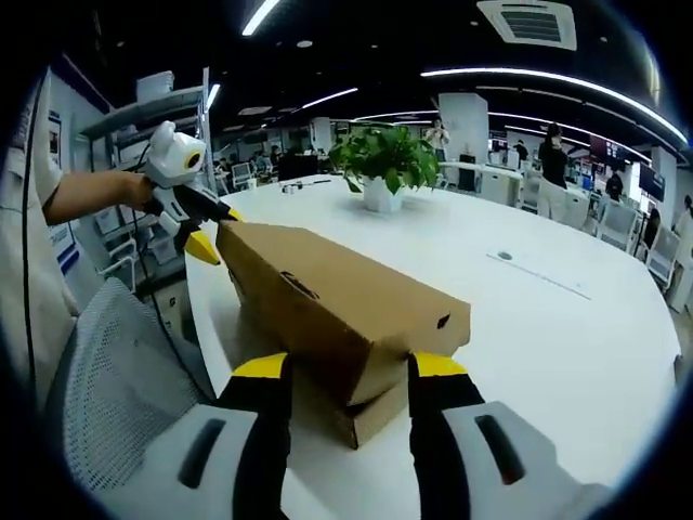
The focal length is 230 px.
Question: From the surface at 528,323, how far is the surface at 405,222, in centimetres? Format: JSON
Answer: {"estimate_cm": 47.4}

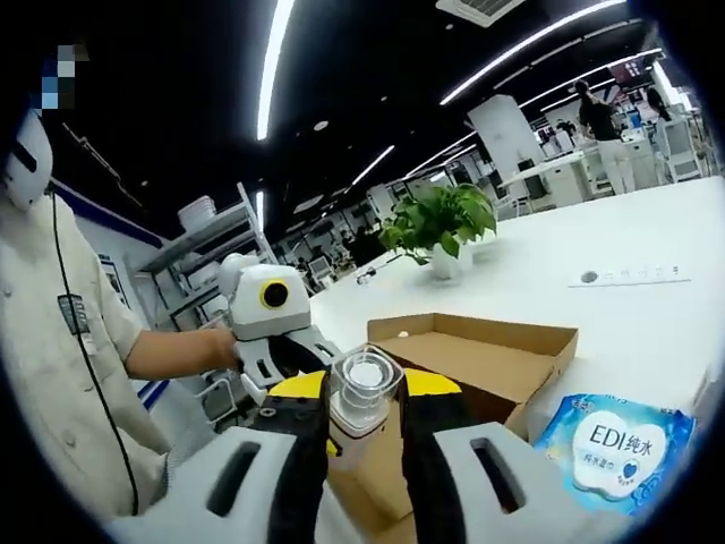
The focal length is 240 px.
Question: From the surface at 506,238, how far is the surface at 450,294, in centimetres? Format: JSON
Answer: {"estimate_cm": 38.6}

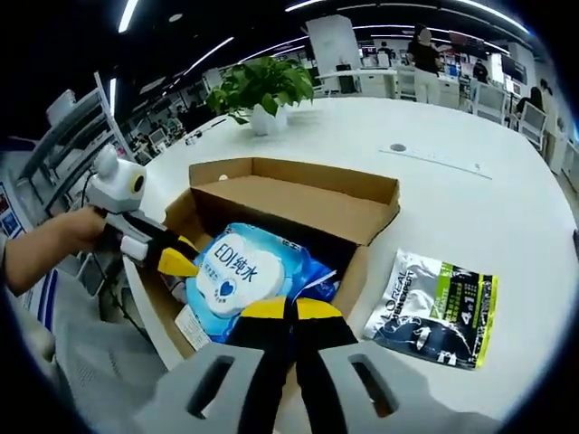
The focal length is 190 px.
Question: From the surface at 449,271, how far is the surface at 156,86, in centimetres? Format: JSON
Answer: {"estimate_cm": 705.9}

